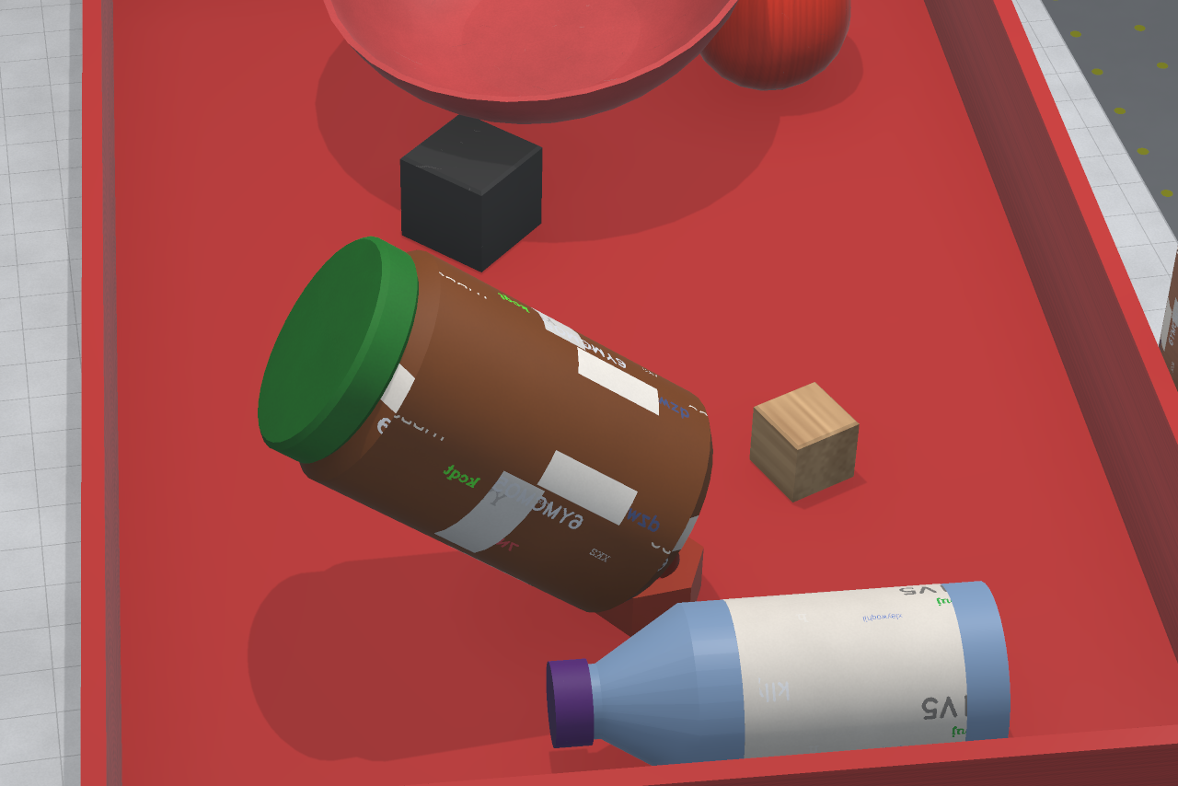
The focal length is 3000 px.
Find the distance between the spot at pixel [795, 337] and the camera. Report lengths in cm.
123.7 cm.
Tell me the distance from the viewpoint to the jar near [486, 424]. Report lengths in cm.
100.5 cm.
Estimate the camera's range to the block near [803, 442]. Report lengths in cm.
114.3 cm.
